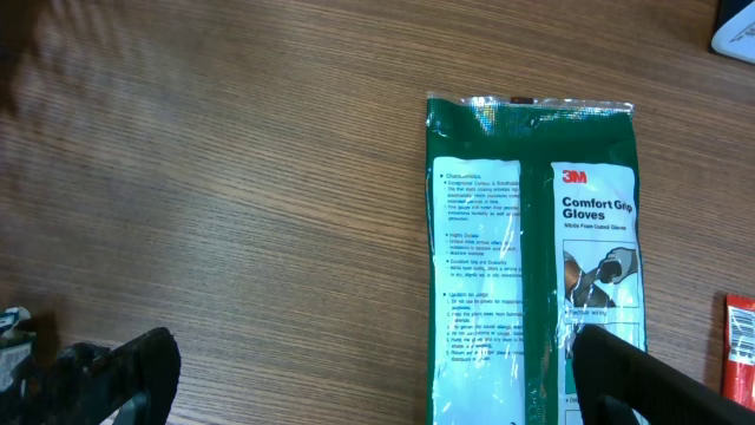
Moving the red snack packet toward the package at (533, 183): is that a move to the left or to the right in this view? -> Left.
would the gripper's fingertips end up short of the package after going 8.3cm forward? Write 1 for yes and 0 for no. -> 1
The package doesn't move. Which direction in the frame, up or down, does the red snack packet have to travel to reach it? -> Up.
Will the fingertips go beyond the red snack packet if the gripper is pushed forward 4.5cm? Write 1 for yes and 0 for no. -> 0
